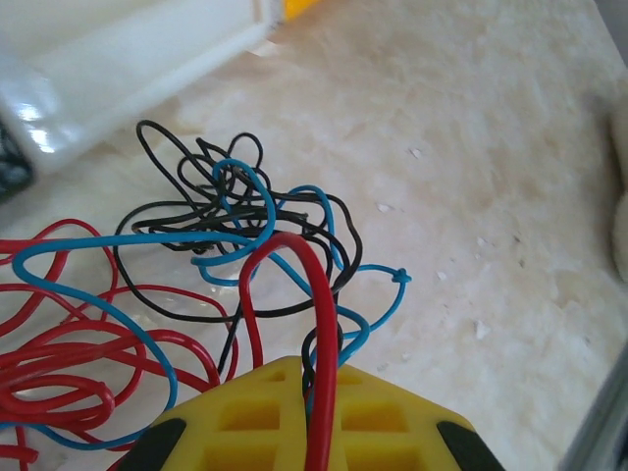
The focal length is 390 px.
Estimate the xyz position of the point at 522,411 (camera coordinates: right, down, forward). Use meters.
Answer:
(0.132, 0.106, 0.234)

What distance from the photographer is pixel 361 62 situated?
0.783 ft

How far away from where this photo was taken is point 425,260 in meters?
0.22

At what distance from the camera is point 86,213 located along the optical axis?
143 millimetres

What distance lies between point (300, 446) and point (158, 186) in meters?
0.13

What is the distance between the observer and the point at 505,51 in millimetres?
334

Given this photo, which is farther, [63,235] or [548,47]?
[548,47]

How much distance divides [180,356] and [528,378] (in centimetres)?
21.8

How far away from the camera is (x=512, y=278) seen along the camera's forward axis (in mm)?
261

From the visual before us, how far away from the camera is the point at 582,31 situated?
43.4 centimetres

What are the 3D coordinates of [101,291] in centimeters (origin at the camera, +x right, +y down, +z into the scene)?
(-7.5, 1.9, 14.0)

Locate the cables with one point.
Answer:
(225, 225)

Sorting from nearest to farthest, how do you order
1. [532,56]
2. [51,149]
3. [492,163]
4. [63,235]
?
[51,149]
[63,235]
[492,163]
[532,56]

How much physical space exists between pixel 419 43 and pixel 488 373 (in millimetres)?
225

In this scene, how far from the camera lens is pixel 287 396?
0.07 m

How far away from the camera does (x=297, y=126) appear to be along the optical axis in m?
0.20

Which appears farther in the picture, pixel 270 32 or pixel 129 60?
pixel 270 32

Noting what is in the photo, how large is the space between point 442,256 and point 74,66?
0.20 metres
